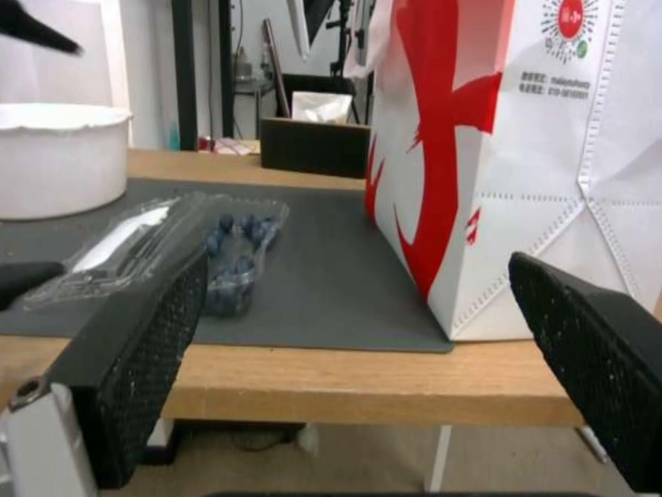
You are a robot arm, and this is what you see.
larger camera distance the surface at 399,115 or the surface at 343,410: the surface at 399,115
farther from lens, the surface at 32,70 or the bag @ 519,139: the surface at 32,70
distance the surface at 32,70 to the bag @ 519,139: 992 millimetres
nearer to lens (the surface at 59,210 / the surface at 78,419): the surface at 78,419
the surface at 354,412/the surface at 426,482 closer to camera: the surface at 354,412
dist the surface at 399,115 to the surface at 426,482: 1010 millimetres
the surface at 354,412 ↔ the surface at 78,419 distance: 188 millimetres
